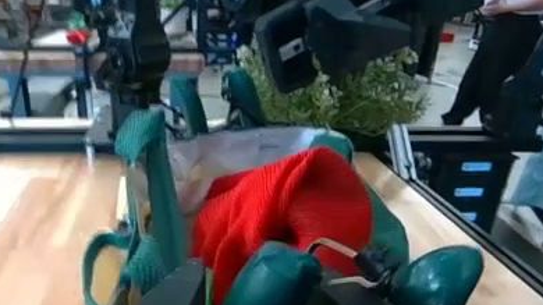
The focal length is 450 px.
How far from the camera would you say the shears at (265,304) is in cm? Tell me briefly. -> Roughly 9.2 cm from the viewpoint.
